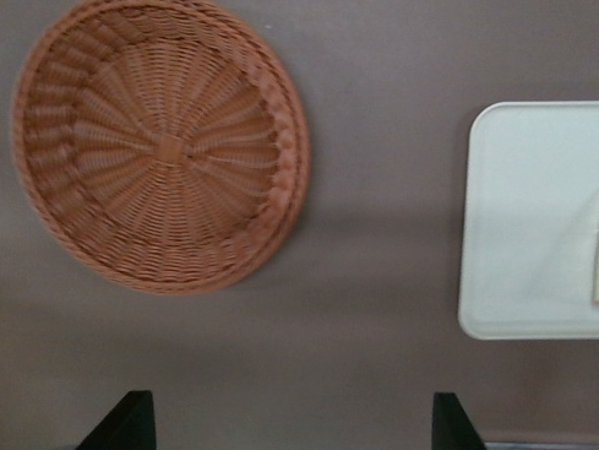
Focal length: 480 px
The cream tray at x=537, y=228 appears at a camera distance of 50.9 centimetres.
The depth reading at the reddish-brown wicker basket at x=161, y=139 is 51.2 centimetres.
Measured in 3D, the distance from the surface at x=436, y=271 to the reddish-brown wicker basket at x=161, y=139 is 33.4 centimetres.
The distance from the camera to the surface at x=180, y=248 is 53.7 centimetres.
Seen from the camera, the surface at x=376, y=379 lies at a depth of 57.1 centimetres.
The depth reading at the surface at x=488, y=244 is 51.8 centimetres.
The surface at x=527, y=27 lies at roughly 46.7 centimetres from the camera.
